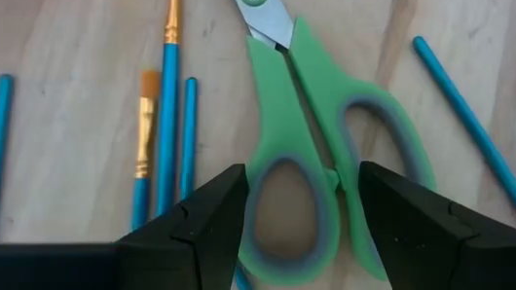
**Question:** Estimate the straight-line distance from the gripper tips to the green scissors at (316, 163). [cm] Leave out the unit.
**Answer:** 0.7

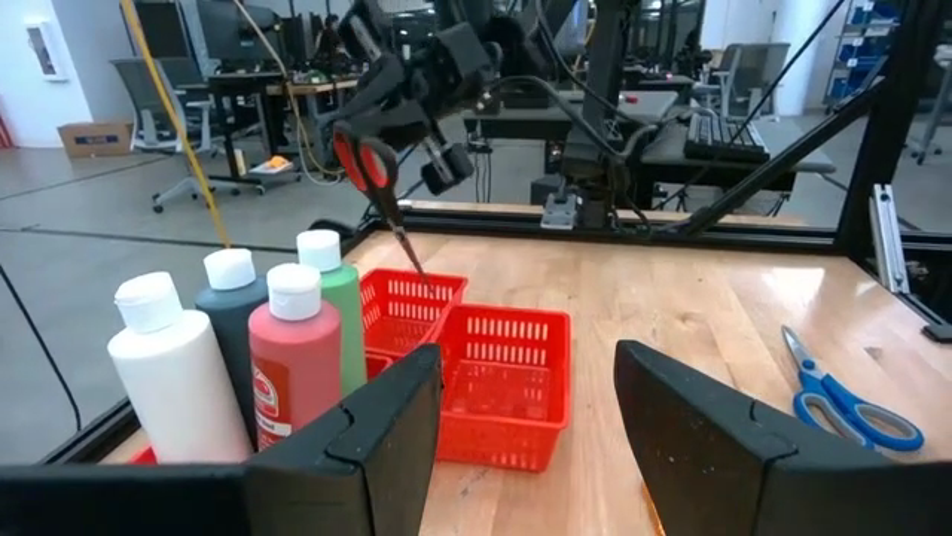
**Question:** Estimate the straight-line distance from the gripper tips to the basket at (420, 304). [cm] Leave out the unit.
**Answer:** 41.8

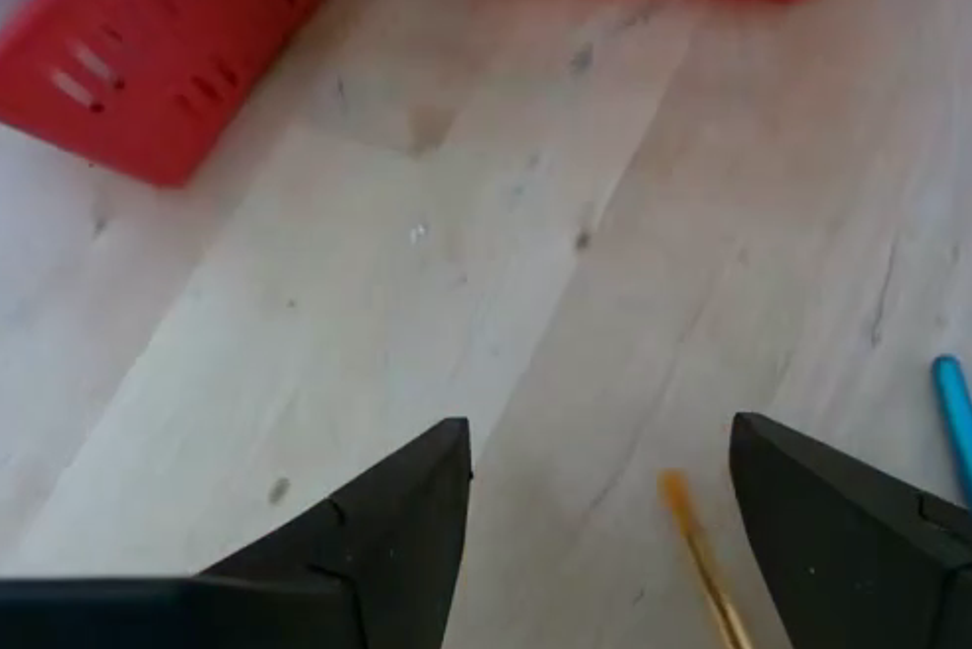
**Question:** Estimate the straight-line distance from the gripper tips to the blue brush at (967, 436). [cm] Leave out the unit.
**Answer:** 6.5

